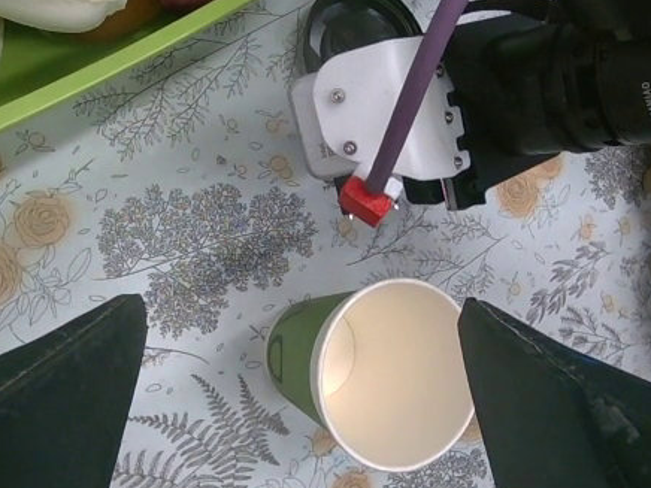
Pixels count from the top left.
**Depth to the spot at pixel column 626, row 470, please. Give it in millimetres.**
Roughly 74 millimetres.

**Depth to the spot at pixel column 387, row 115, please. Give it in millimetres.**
Roughly 217 millimetres.

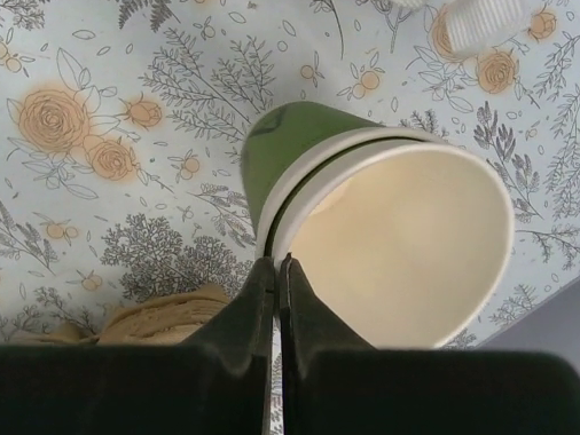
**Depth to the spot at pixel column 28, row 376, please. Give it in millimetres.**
Roughly 33 millimetres.

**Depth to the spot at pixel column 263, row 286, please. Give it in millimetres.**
Roughly 115 millimetres.

